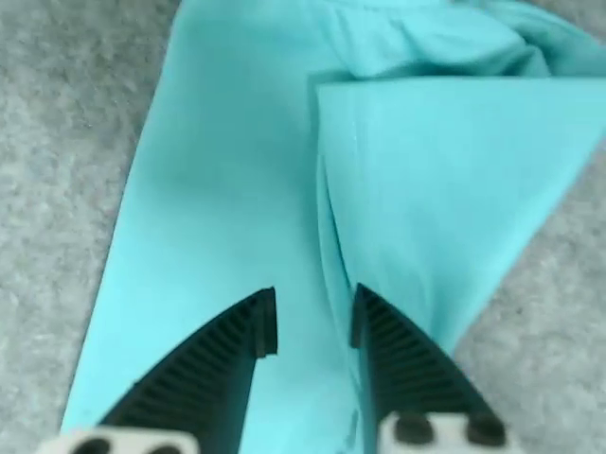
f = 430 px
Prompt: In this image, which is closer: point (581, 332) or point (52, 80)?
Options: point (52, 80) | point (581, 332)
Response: point (52, 80)

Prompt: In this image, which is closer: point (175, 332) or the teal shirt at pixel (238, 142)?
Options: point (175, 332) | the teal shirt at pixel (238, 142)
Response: the teal shirt at pixel (238, 142)

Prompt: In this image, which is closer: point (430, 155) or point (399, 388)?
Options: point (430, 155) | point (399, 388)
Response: point (399, 388)

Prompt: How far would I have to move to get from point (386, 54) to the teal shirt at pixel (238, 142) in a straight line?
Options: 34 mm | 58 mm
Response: 58 mm

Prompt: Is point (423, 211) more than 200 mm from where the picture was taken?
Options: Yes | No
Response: No

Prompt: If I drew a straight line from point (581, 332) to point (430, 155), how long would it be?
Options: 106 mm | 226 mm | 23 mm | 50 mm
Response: 106 mm

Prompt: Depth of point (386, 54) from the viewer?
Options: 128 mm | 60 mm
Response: 128 mm

